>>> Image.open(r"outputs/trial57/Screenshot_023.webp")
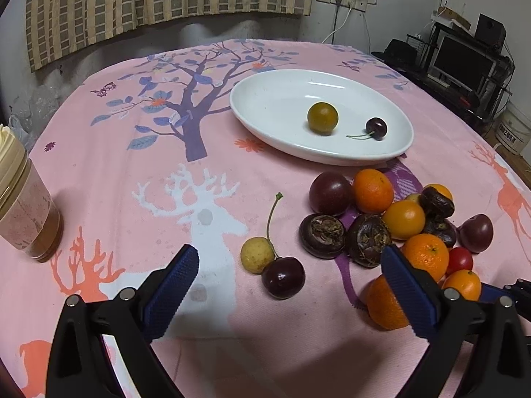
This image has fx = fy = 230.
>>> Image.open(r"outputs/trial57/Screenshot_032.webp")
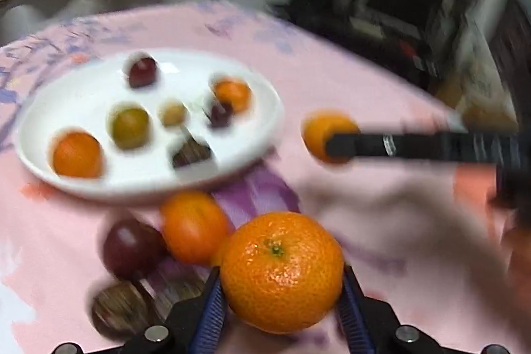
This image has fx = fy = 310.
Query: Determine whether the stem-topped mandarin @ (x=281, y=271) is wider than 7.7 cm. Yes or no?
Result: no
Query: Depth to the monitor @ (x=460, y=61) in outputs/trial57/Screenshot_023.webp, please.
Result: 97.5 cm
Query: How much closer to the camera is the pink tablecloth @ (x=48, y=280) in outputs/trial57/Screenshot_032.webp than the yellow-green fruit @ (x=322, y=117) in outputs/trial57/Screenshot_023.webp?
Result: 10.6 cm
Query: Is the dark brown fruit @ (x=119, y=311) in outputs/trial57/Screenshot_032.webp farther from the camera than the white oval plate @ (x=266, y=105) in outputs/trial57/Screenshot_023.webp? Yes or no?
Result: no
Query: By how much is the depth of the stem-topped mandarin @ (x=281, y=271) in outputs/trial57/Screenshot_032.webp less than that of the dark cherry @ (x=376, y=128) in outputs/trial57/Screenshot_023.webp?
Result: 18.2 cm
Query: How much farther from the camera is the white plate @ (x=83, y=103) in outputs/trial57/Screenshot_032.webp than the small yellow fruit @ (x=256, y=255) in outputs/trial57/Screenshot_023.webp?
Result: 13.0 cm
